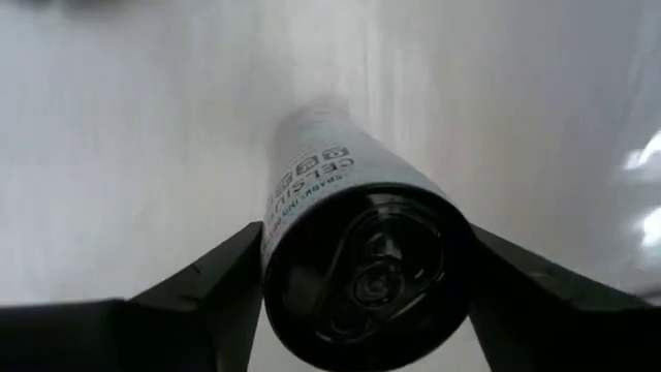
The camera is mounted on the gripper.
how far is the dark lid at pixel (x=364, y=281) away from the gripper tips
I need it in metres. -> Approx. 0.024 metres
